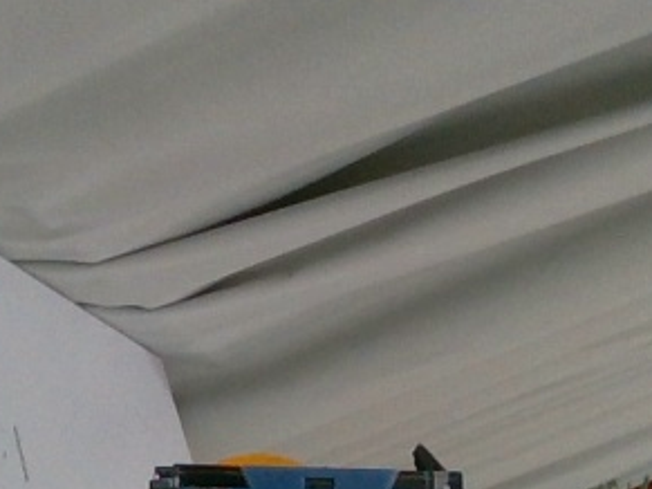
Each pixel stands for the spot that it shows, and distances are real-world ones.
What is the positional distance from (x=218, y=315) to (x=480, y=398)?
45.3 cm

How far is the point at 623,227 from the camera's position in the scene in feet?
3.072

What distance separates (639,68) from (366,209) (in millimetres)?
216

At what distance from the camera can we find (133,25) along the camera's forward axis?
0.448 meters

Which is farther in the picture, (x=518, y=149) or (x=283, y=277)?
(x=283, y=277)

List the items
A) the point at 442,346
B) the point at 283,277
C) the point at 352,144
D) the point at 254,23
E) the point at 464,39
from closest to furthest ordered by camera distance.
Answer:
the point at 254,23 → the point at 464,39 → the point at 352,144 → the point at 283,277 → the point at 442,346

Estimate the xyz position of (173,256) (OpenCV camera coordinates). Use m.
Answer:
(-0.120, 0.010, 0.699)

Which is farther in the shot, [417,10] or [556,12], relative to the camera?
[556,12]

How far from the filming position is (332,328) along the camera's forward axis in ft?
3.110

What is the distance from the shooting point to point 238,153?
597mm

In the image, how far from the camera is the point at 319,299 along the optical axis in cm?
84.3

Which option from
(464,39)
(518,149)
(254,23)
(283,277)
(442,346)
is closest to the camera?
(254,23)

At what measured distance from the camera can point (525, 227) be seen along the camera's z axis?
0.806 metres

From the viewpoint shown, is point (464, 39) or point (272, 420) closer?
point (464, 39)

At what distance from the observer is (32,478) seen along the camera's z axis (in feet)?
1.808

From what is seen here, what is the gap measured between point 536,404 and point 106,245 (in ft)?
2.497

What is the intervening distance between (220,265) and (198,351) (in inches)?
7.74

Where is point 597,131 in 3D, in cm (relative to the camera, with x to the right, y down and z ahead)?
(19.9, -8.2, 70.0)

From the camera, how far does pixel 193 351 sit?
89.6cm

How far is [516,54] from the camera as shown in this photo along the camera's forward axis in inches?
23.23

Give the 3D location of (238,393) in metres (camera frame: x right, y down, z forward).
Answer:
(-0.098, 0.166, 0.984)

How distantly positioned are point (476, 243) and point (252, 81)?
1.116 ft

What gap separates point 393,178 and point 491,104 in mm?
88
